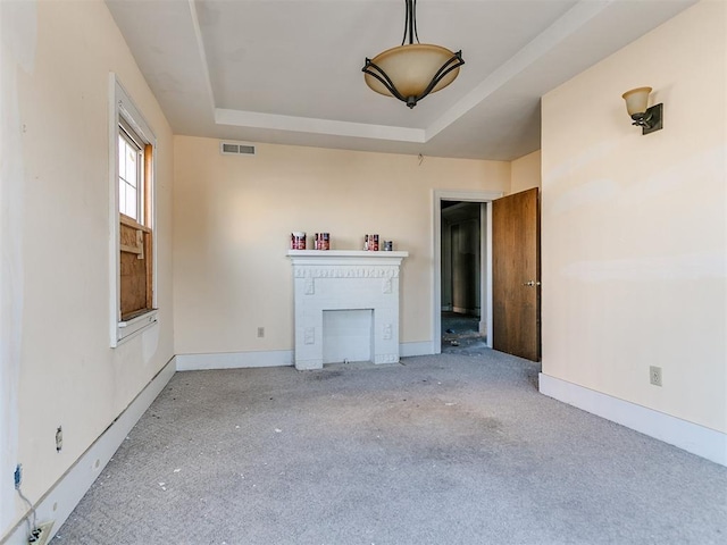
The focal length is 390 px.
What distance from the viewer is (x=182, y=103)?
3.39 m

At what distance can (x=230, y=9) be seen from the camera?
93.6 inches

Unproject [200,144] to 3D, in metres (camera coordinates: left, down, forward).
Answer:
(1.77, -1.39, 4.22)

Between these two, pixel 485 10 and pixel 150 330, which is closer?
pixel 485 10

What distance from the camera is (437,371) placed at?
4047 mm

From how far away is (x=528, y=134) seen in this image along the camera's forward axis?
4180 millimetres

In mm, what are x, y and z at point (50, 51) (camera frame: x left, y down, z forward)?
(1252, -884, 1552)

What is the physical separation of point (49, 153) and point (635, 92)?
10.0 ft

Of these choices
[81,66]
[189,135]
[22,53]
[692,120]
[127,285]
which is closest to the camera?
[22,53]

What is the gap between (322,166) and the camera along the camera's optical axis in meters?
4.57

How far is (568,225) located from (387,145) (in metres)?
2.26

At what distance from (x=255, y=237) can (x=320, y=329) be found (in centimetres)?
127

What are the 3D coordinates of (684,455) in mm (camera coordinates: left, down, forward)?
(-1766, 1009, 2135)

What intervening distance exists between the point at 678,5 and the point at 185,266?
442cm

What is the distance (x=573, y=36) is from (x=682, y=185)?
113 cm

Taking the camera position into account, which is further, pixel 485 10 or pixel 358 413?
pixel 358 413

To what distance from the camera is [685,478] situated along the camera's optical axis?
1.91 meters

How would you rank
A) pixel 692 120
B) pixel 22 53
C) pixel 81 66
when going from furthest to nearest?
pixel 692 120 > pixel 81 66 > pixel 22 53

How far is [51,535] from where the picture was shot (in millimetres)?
1490

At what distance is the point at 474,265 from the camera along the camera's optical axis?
916cm

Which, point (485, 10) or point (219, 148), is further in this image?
point (219, 148)

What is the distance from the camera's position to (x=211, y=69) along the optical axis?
120 inches

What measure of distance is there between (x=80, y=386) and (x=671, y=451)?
311cm
